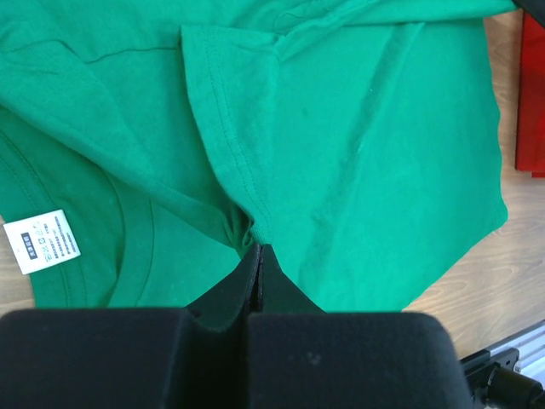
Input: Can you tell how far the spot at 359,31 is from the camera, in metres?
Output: 0.326 m
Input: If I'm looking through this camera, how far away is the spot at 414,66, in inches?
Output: 15.0 in
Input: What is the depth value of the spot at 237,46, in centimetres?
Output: 24.5 cm
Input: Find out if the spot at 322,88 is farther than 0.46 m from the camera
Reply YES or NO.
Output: NO
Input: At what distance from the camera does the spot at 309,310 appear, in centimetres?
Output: 8.0 cm
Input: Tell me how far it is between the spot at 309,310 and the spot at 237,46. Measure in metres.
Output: 0.222 m
